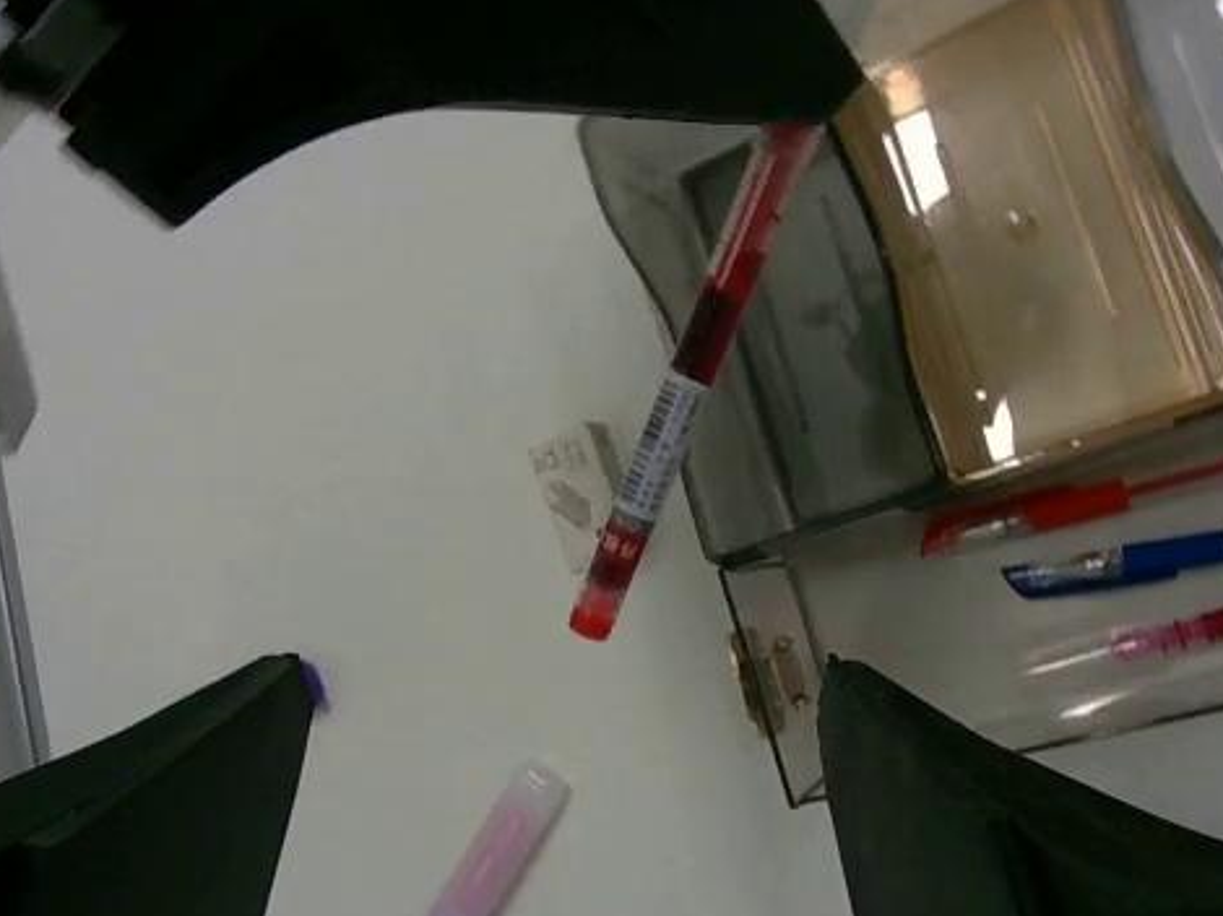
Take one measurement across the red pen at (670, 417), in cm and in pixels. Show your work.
Physical size ~ 10.7 cm
Opposite edges: (579, 634), (793, 126)
Size in pixels = sqrt((793 - 579)**2 + (634 - 126)**2) = 551 px
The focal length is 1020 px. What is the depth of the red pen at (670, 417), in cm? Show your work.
Distance = focal length * physical size / size in pixels = 1020 * 10.7 / 551 = 19.8 cm
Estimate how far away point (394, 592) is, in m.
0.47
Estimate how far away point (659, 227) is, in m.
0.39
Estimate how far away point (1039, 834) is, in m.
0.08
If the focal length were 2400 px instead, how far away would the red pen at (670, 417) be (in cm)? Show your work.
Distance = focal length * physical size / size in pixels = 2400 * 10.7 / 551 = 46.6 cm
